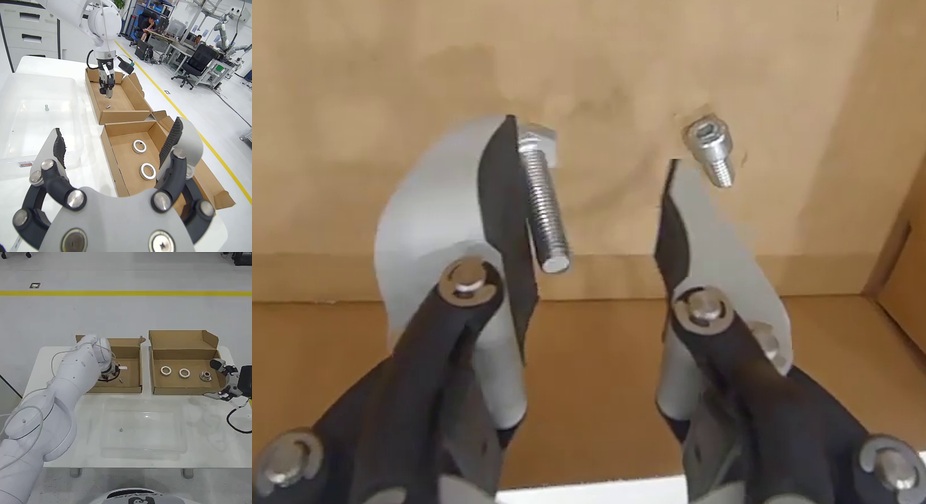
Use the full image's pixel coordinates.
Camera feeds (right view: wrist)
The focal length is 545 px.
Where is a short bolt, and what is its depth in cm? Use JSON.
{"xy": [713, 151], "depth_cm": 16.0}
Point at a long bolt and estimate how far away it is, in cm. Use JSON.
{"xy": [543, 204], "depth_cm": 12.7}
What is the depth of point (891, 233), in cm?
19.9
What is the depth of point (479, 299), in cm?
9.4
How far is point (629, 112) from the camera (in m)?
0.161
